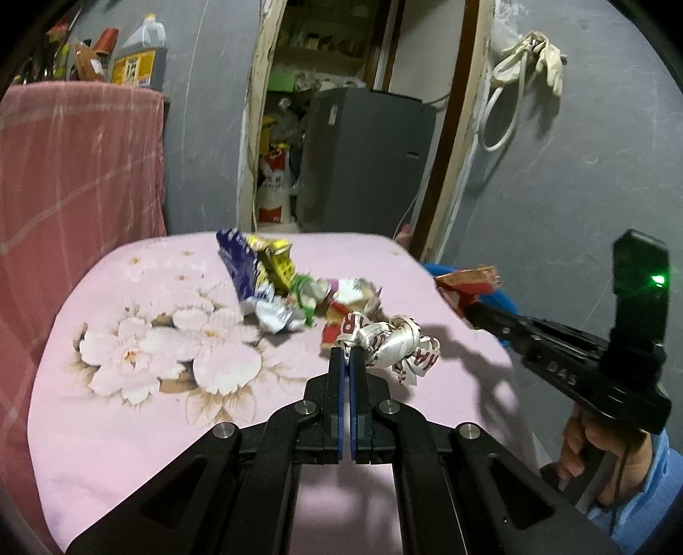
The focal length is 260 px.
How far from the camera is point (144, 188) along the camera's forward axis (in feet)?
1.270

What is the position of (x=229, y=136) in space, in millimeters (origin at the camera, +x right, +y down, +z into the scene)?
(-290, -387, 544)

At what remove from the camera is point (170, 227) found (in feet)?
2.012

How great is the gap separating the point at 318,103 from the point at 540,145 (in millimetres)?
1048

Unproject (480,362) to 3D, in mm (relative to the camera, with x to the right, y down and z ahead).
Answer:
(125, 68, 208)

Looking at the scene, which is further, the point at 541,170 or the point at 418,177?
the point at 418,177

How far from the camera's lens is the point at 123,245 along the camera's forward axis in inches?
13.01

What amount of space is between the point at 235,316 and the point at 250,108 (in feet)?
1.933

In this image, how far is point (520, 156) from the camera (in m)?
0.663

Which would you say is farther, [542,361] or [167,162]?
[167,162]

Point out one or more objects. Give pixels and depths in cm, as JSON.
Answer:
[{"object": "pink flowered table cover", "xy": [150, 363], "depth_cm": 14.7}, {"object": "grey fridge", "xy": [367, 162], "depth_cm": 106.6}]

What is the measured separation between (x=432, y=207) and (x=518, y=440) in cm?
94.9

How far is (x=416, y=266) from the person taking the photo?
0.337 m

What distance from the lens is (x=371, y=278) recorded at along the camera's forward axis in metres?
0.296

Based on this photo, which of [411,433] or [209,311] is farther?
[209,311]

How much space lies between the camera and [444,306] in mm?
272

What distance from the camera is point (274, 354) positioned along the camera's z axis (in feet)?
0.580

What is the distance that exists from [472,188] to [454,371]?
35.17 inches
